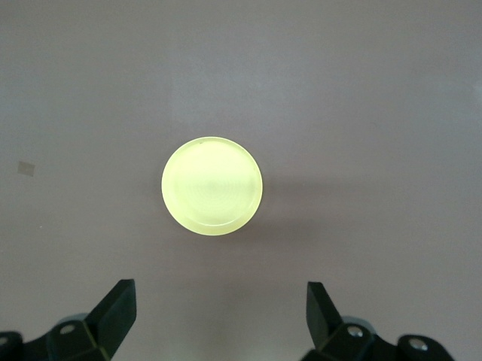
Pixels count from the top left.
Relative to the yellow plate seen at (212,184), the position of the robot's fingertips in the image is lower.
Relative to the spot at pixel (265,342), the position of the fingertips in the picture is higher.
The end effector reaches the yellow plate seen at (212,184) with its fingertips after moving 44 mm left, 9 mm up and 392 mm forward.
